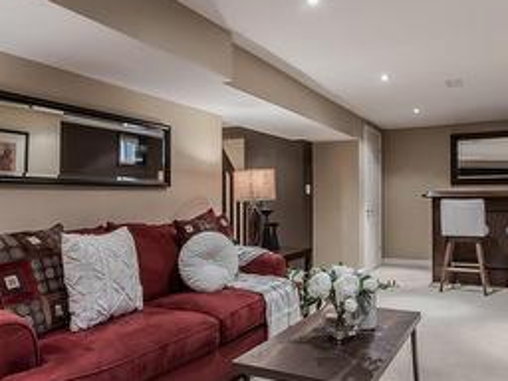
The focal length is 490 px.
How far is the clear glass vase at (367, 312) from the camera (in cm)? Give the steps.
Endpoints: (368, 294), (368, 331)
Physical span ≈ 17.4 cm
Span in pixels = 331 − 294 = 37 px
Distance = focal length × physical span / span in pixels = 490 × 17.4 / 37 = 230.4 cm
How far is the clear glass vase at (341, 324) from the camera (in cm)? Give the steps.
Endpoints: (333, 305), (333, 339)
Physical span ≈ 15.2 cm
Span in pixels = 339 − 305 = 34 px
Distance = focal length × physical span / span in pixels = 490 × 15.2 / 34 = 219.1 cm
